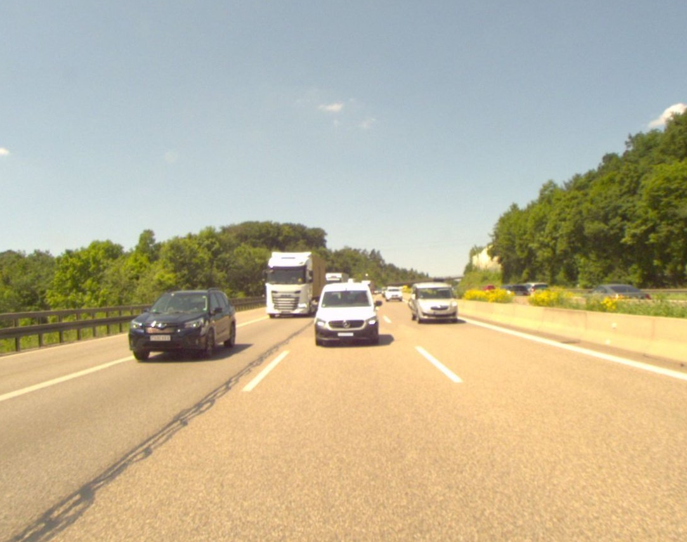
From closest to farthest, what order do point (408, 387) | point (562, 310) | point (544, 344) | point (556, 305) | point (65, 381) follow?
point (408, 387)
point (65, 381)
point (544, 344)
point (562, 310)
point (556, 305)

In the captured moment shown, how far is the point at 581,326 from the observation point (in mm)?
15643

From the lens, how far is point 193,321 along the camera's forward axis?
1357 centimetres

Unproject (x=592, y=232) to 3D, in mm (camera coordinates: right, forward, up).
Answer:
(28491, 65965, 4306)

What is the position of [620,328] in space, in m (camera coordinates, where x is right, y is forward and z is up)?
(6.43, 13.28, -1.34)

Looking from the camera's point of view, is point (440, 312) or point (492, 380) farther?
point (440, 312)

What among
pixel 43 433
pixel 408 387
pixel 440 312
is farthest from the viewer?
pixel 440 312

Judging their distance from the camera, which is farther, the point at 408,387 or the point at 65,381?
the point at 65,381

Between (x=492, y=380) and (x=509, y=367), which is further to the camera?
(x=509, y=367)

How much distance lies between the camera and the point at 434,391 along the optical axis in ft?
30.4

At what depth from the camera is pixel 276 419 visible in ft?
24.8

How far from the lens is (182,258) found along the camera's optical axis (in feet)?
182

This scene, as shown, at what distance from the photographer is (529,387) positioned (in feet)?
31.2

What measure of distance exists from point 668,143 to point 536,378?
8104 cm

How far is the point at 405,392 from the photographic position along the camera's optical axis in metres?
9.19

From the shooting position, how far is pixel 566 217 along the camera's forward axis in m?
77.5

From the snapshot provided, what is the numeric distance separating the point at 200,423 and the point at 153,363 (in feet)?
23.5

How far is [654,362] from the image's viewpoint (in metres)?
11.3

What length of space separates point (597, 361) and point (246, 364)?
7.81 meters

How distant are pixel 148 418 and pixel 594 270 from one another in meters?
68.5

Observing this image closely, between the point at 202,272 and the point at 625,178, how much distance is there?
43.3 m

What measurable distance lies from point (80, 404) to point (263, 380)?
10.7 feet

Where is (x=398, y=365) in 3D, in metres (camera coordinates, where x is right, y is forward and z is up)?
(1.20, 12.56, -2.09)
